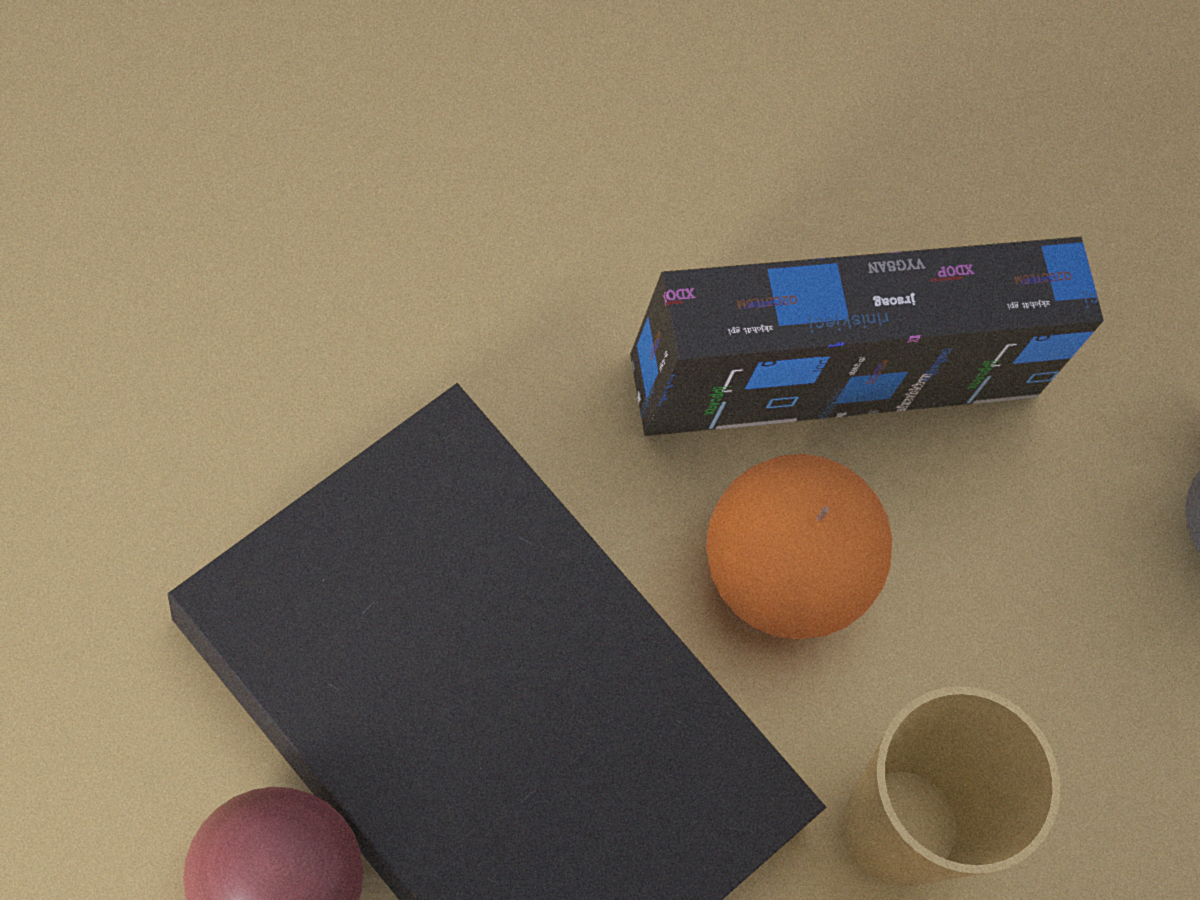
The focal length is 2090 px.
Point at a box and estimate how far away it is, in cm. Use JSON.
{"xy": [860, 334], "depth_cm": 84.3}
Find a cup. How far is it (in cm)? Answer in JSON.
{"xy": [953, 790], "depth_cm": 85.4}
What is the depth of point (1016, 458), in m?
0.927
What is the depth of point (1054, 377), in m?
0.917
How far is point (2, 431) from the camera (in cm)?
86.5
